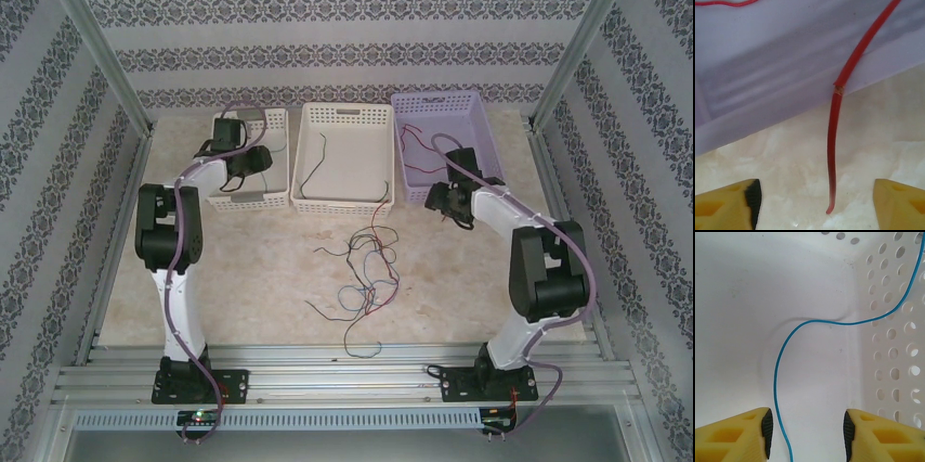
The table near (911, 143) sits 135 mm from the camera.
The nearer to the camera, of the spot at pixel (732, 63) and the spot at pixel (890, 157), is the spot at pixel (890, 157).
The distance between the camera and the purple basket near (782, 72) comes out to 153 mm.
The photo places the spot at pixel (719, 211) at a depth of 63 mm.
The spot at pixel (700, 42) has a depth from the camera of 168 mm.
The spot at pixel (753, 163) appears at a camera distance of 159 mm.
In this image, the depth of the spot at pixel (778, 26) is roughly 155 mm.
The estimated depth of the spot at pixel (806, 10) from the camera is 151 mm.
